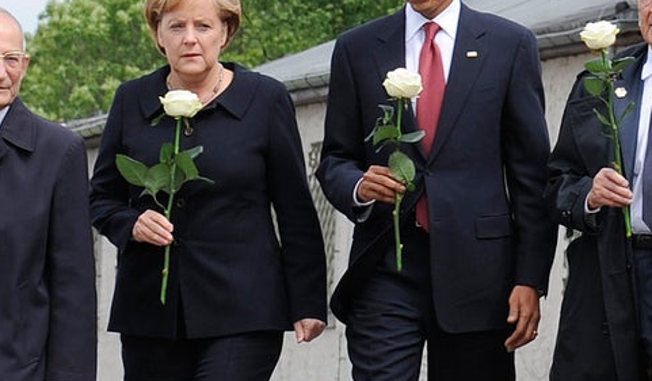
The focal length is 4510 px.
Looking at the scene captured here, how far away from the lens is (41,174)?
51.2ft

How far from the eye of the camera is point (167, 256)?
625 inches

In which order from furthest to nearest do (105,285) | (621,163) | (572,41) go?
(105,285)
(572,41)
(621,163)

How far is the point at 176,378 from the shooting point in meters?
15.9

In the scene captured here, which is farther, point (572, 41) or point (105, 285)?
point (105, 285)

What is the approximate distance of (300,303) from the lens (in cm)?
1614

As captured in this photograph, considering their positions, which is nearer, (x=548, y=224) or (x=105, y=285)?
(x=548, y=224)

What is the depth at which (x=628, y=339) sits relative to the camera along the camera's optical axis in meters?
14.9

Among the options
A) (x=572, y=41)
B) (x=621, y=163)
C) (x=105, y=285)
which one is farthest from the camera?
(x=105, y=285)

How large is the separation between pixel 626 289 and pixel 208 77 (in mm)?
2164

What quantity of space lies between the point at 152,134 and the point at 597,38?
1.87m

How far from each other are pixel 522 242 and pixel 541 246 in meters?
0.08

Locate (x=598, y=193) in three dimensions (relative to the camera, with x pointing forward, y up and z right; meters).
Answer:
(14.80, -0.01, 0.89)

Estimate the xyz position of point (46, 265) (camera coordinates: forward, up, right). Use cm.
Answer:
(1556, -26, -96)

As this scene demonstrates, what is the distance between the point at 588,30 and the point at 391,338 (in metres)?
1.26

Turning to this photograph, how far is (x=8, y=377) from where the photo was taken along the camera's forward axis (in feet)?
49.8

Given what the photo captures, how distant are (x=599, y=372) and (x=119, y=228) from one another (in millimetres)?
2011

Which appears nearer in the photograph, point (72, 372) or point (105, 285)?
point (72, 372)

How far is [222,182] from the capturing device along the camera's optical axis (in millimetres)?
16062

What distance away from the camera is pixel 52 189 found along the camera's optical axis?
15585 mm

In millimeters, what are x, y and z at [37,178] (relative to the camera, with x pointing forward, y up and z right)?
(15569, 42, -996)

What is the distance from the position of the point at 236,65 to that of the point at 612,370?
8.15 feet

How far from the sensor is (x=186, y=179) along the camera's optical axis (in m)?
15.8
